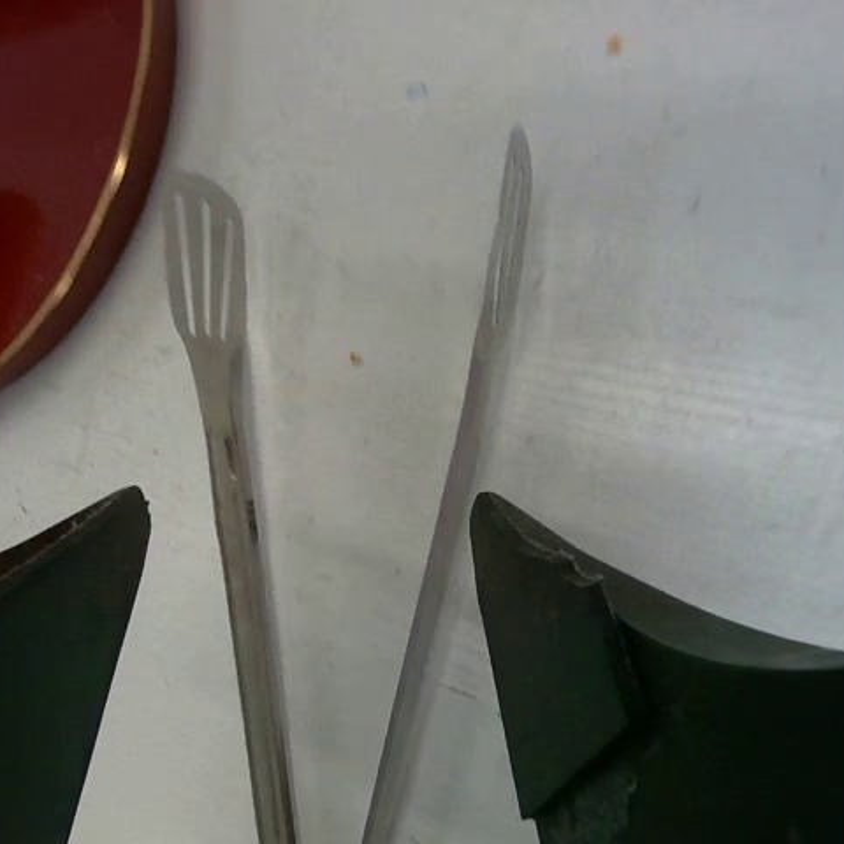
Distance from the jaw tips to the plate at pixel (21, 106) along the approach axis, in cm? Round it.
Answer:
22
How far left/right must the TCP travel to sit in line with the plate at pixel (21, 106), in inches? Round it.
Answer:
5 left
